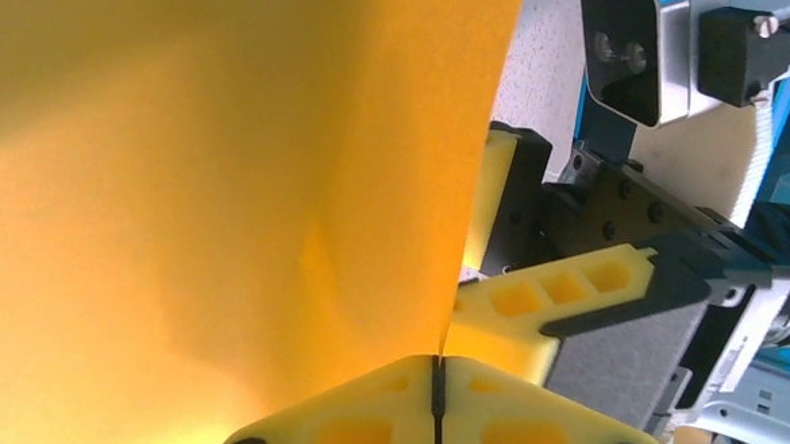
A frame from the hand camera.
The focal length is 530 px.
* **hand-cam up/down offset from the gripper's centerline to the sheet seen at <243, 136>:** Up: 2.6 cm
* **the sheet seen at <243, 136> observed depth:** 12.9 cm
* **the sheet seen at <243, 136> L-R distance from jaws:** Left: 4.9 cm
